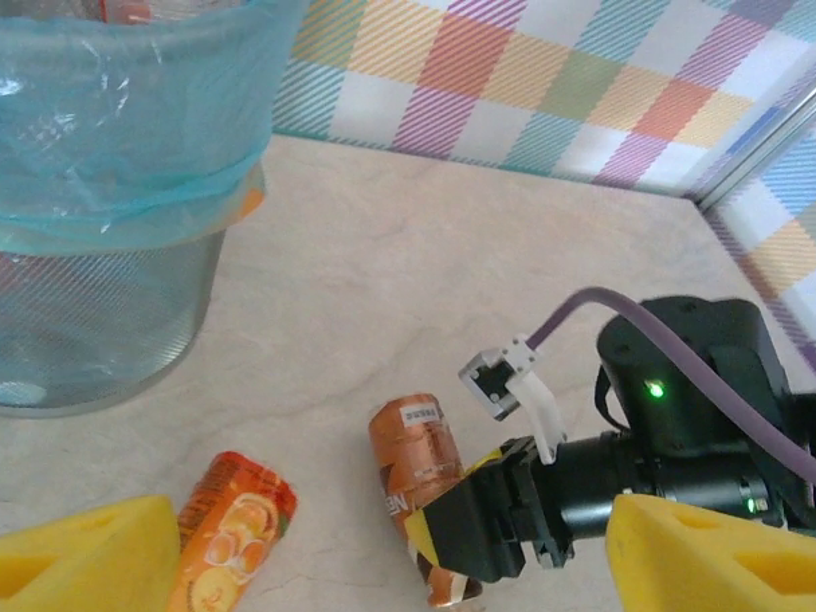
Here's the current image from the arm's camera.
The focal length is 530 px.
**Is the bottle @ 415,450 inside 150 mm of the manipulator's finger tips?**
no

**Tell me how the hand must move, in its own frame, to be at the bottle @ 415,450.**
right by 18 mm; down by 159 mm; forward by 213 mm

